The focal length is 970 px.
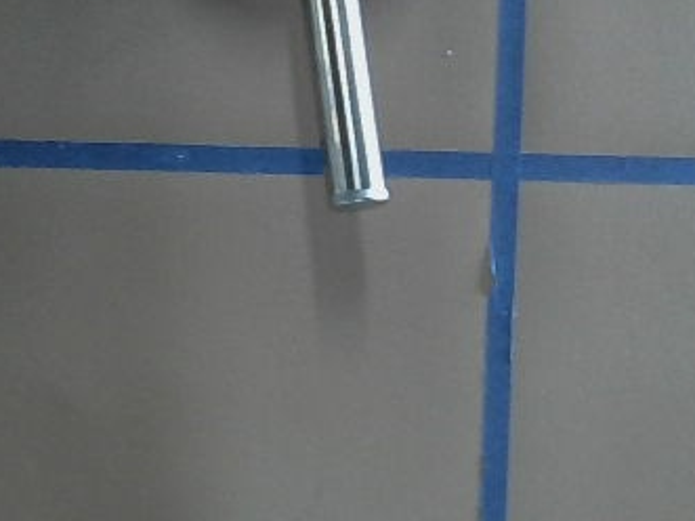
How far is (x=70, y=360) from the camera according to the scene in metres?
0.345

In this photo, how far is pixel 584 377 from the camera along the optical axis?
0.359 meters

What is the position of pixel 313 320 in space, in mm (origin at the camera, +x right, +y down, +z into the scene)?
(-12, 22, 351)

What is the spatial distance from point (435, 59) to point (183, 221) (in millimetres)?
108

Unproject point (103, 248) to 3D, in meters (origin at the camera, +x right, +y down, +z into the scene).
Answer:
(-0.088, -0.004, 0.345)

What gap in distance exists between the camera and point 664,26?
36.0 centimetres

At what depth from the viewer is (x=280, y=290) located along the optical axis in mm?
350

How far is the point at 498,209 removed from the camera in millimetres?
356

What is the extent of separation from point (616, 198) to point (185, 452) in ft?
0.595

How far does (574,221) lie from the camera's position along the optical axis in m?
0.358

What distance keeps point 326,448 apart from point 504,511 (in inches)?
2.71

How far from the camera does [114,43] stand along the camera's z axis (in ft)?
1.129

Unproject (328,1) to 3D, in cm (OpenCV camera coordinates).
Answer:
(-0.6, -8.1, 30.2)

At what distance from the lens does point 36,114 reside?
0.342 m

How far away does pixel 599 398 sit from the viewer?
1.181 ft

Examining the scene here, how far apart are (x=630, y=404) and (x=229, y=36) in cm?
19.8

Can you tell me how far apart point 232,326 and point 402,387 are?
2.58 inches

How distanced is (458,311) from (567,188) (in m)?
0.060
